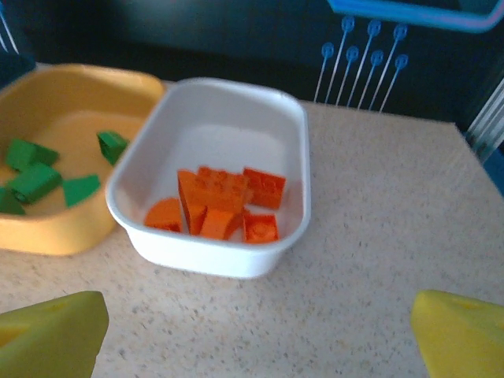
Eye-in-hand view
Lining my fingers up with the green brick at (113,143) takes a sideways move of sixteen centimetres left.
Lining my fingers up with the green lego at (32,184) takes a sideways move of twenty-two centimetres left.
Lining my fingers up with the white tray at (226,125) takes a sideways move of four centimetres left.
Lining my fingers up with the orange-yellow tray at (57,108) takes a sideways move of twenty-five centimetres left.
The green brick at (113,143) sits thirty-three centimetres from the camera.
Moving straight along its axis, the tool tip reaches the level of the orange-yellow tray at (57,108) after thirty-three centimetres.
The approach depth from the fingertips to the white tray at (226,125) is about thirty-four centimetres.
